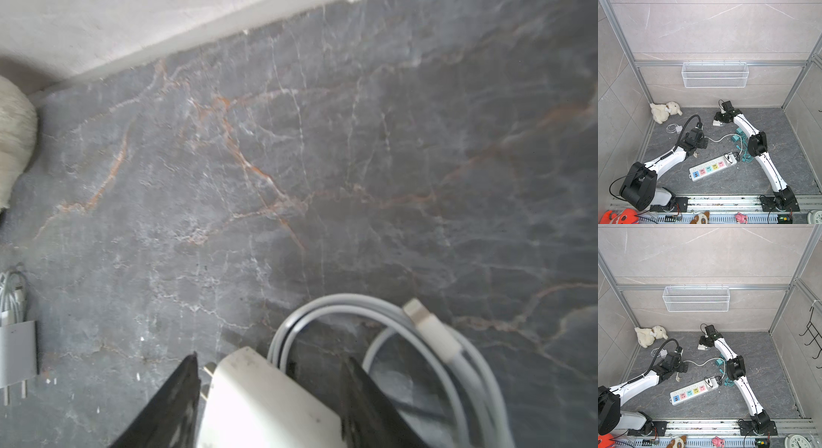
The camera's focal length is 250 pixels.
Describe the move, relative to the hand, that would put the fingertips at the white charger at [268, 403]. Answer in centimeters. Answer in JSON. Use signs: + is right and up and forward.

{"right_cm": 0.0, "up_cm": -1.2, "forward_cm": -0.6}

